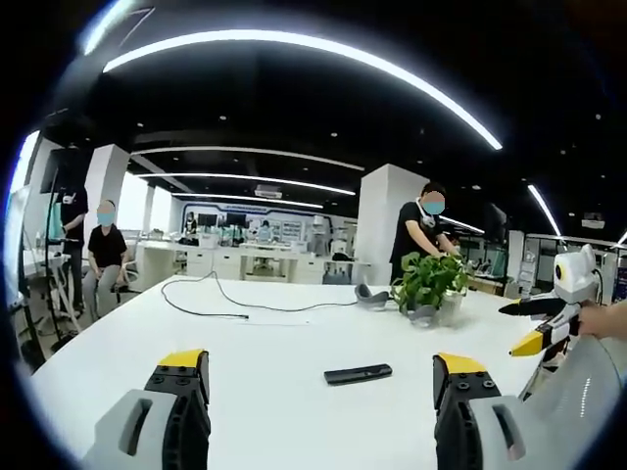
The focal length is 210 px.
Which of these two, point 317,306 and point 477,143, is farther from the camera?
point 477,143

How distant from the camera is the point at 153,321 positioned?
42.7 cm

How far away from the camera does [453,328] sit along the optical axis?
2.116ft

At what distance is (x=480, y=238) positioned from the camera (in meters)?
4.614

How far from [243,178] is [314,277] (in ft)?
10.745

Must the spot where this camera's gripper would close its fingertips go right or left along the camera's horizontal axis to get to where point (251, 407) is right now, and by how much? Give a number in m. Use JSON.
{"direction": "left", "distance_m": 0.117}

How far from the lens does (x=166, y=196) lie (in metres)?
4.654

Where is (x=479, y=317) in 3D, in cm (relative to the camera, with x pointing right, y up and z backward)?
(73.6, -30.5, -75.0)

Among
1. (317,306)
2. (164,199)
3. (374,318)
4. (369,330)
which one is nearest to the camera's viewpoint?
(369,330)

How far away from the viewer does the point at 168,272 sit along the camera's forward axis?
2.539 m

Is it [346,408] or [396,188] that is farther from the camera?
[396,188]

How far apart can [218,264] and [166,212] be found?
4.252 meters

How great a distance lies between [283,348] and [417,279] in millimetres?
590

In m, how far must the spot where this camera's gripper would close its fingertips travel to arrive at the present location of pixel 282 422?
0.242

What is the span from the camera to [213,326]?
51.2cm

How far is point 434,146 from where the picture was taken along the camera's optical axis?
2290 mm

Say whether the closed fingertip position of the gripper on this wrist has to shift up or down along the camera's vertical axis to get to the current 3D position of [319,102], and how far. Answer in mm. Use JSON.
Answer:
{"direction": "up", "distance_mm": 1710}

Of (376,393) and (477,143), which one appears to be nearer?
(376,393)

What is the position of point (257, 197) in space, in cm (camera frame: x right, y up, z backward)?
(-177.3, 147.3, -508.1)

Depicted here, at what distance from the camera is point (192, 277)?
3.267 ft

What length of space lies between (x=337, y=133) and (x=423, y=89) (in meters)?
1.502

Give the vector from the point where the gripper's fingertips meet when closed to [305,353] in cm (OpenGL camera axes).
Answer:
(-4.5, -19.3, -33.6)

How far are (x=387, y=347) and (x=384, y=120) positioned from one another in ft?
7.967

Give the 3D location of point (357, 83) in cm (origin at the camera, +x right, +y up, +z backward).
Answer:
(30.5, 161.6, -146.0)

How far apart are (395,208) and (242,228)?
3.799 m

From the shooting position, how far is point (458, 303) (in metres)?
0.664

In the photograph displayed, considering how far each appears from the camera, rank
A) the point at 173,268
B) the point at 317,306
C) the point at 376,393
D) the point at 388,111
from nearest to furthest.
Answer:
the point at 376,393 < the point at 317,306 < the point at 388,111 < the point at 173,268
